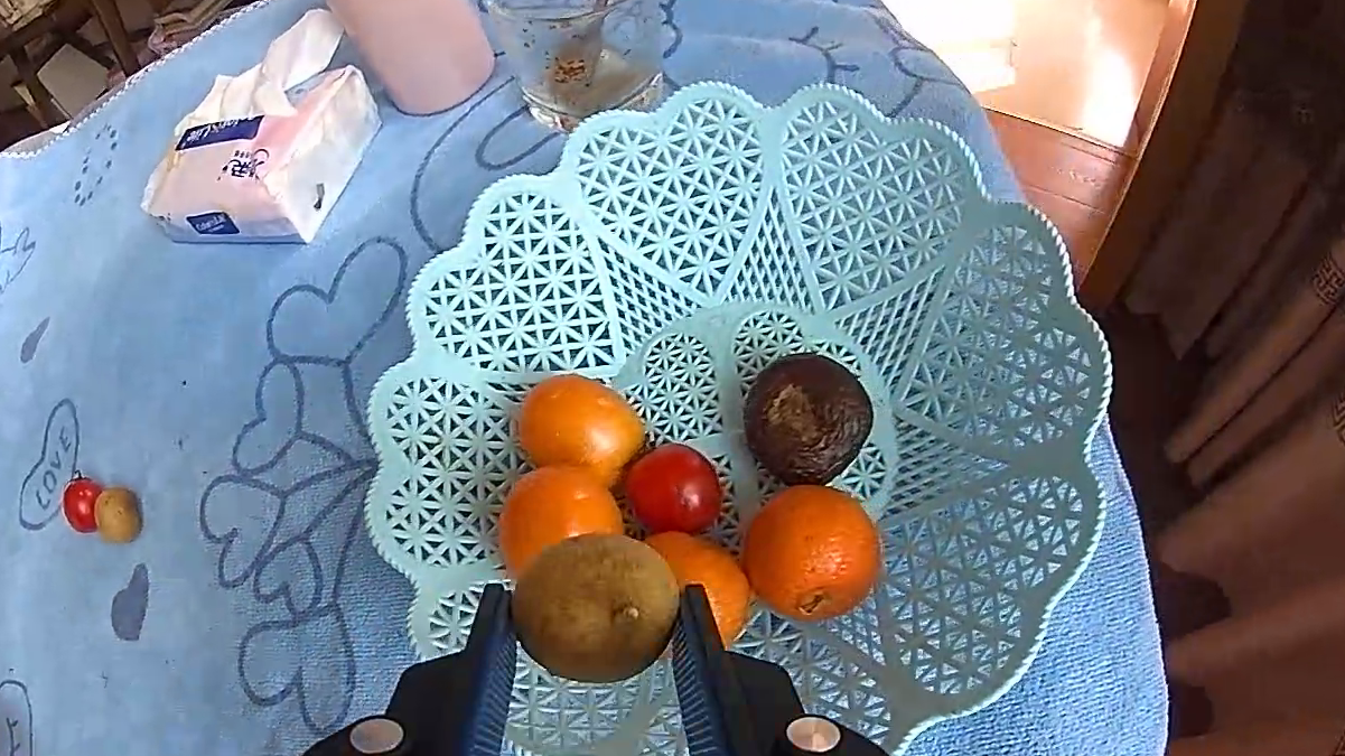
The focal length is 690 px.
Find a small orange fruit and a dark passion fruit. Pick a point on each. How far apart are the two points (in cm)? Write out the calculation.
Small orange fruit: at (810, 558), depth ≈ 16.6 cm
Dark passion fruit: at (810, 416), depth ≈ 18.7 cm
Difference in the image plane ≈ 3.7 cm
Depth difference = 18.7 − 16.6 = 2.1 cm
Straight-line distance = √(difference in the image plane² + depth difference²) = √(3.7² + 2.1²) = 4.3 cm
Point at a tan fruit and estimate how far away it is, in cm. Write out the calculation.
Pixel: (598, 598)
Edges: (512, 608), (676, 608)
Span in the image = 676 − 512 = 164 px
Physical span ≈ 2.7 cm
Depth = focal length × physical span / span in the image = 690 × 2.7 / 164 = 11.4 cm
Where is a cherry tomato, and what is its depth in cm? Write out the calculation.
Pixel: (673, 486)
Edges: (625, 489), (720, 487)
Span in the image = √((720 − 625)² + (489 − 487)²) = 95 px
Physical span ≈ 2.8 cm
Depth = focal length × physical span / span in the image = 690 × 2.8 / 95 = 20.3 cm
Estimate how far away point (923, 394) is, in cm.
19.7
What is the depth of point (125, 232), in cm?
37.4
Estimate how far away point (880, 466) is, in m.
0.199
